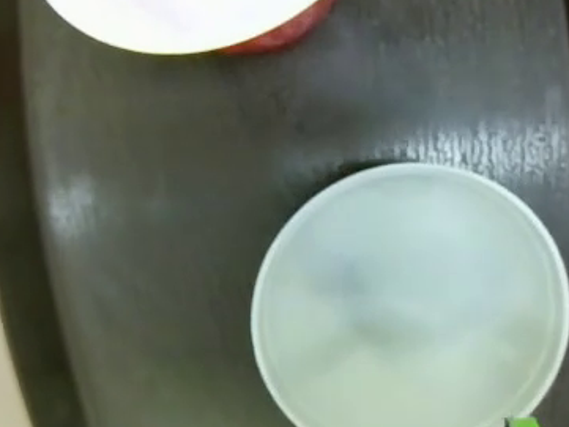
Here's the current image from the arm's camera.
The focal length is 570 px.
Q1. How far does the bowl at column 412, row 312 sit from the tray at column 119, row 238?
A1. 134 millimetres.

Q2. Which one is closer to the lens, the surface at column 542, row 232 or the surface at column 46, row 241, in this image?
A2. The surface at column 542, row 232.

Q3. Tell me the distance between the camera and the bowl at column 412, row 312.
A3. 240 millimetres.

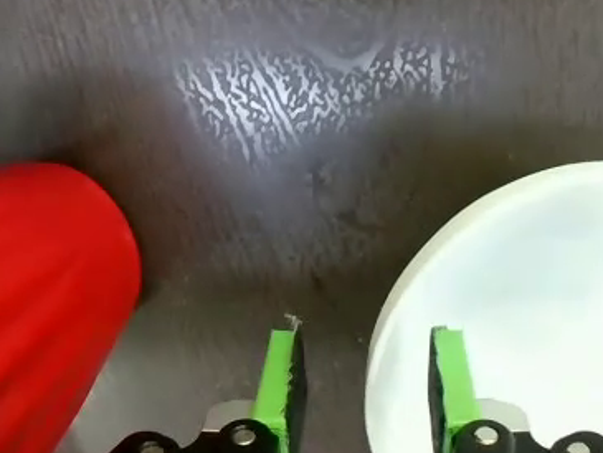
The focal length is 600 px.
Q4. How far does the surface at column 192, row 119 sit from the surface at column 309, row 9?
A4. 47 millimetres.

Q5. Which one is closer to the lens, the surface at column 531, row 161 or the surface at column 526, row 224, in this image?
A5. The surface at column 526, row 224.

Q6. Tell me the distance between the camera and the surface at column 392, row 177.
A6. 173 millimetres.

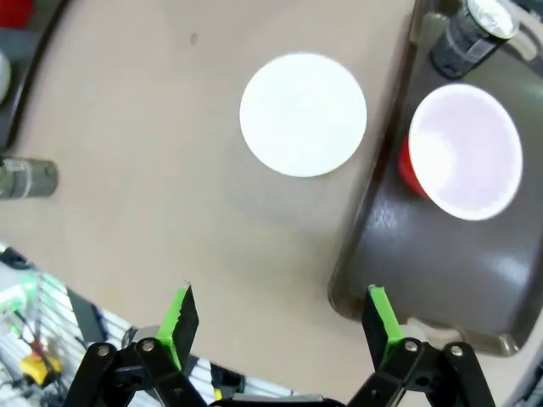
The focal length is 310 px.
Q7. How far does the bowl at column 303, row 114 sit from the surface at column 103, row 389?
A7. 249 millimetres.

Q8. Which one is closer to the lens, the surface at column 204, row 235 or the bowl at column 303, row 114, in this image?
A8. The bowl at column 303, row 114.

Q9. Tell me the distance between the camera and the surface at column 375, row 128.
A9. 303 millimetres.

